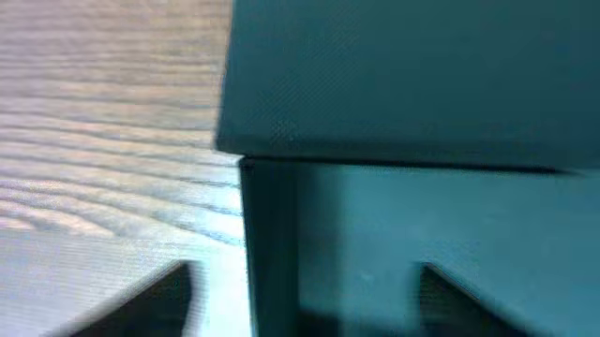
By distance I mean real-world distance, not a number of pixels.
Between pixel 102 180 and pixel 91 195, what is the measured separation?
0.01 metres

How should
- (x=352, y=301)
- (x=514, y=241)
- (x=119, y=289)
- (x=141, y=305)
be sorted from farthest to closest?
(x=119, y=289), (x=352, y=301), (x=514, y=241), (x=141, y=305)

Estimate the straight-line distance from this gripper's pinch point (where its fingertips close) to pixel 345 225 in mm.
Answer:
73

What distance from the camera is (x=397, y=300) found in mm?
172

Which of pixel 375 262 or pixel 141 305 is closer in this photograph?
pixel 141 305

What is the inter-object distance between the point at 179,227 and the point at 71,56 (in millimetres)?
111

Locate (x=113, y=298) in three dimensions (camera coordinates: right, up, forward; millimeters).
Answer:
(-132, -91, 211)

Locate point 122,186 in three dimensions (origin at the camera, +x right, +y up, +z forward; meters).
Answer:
(-0.108, -0.011, 0.182)

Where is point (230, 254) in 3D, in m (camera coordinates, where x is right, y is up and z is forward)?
(-0.043, -0.051, 0.183)

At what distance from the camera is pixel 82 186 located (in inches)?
7.38

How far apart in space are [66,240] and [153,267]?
2.55 inches

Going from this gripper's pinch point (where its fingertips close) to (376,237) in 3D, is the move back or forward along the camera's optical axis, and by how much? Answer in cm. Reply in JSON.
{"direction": "forward", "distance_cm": 6.8}

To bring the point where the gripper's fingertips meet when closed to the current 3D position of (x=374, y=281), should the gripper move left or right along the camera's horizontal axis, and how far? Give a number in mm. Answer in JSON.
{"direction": "right", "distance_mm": 42}

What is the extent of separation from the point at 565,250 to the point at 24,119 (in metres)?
0.30

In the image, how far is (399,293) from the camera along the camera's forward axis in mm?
171

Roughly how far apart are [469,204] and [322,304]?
0.328ft

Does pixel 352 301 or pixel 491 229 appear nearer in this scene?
pixel 491 229

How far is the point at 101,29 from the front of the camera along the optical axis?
0.512 feet

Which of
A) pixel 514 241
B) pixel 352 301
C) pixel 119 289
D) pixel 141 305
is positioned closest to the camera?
pixel 141 305

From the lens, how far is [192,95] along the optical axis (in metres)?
0.16

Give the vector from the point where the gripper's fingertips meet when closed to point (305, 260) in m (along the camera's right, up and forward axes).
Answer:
(0.003, -0.019, 0.080)

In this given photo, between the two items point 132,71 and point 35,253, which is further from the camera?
point 35,253

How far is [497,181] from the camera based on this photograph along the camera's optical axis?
0.473 ft

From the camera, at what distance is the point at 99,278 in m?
0.21

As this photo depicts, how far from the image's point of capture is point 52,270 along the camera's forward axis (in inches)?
8.40

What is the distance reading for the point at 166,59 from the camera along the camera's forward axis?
0.15 metres

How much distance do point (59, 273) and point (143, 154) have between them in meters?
0.12
